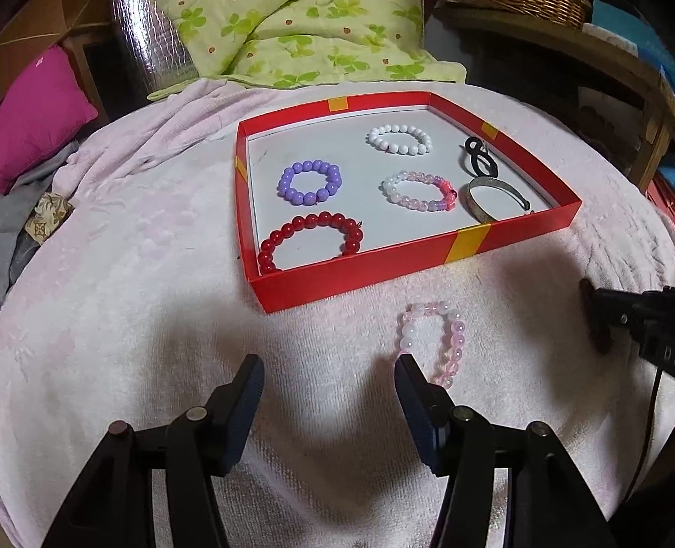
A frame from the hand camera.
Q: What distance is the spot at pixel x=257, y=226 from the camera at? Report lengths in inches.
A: 7.8 in
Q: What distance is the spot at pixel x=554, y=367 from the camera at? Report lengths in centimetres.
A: 11.6 cm
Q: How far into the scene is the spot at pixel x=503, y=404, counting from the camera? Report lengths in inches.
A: 4.3 in
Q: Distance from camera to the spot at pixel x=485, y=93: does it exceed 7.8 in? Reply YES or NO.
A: YES
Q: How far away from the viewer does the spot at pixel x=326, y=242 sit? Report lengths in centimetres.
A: 18.0 cm
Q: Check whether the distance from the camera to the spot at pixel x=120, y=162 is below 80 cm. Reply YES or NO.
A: YES
